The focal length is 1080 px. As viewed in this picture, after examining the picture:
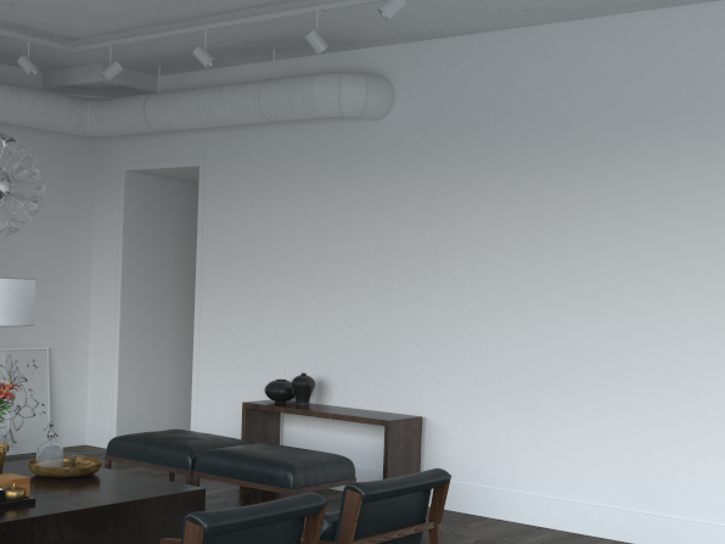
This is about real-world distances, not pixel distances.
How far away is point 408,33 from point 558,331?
228cm

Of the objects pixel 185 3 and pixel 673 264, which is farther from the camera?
pixel 185 3

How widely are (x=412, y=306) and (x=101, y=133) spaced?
333 cm

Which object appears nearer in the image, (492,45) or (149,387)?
(492,45)

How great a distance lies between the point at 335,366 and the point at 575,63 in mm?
2789

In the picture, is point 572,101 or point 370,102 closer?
point 572,101

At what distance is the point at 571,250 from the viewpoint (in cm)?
677

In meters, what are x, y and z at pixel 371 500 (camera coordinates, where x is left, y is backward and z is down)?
(-0.04, -4.30, 0.92)

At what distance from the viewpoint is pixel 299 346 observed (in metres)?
8.18

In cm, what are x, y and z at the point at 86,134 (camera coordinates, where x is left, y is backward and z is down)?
(231, -922, -115)

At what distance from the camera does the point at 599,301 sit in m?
6.63

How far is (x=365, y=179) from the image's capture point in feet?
25.7

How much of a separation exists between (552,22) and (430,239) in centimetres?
165

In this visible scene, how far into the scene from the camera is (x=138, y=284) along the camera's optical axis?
9.66m

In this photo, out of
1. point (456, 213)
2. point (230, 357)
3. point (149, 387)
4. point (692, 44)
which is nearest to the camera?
point (692, 44)

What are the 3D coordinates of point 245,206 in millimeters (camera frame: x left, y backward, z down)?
(924, -8591, -517)

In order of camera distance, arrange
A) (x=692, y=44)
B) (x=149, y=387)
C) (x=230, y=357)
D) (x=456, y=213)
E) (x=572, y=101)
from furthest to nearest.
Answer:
(x=149, y=387) > (x=230, y=357) > (x=456, y=213) > (x=572, y=101) > (x=692, y=44)

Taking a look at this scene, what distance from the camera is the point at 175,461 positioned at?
6775 mm

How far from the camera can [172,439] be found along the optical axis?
696 centimetres

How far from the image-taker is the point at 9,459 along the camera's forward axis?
882 centimetres

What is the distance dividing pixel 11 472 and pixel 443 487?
2.58 metres

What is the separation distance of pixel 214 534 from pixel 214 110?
5.08m

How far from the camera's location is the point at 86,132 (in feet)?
30.2
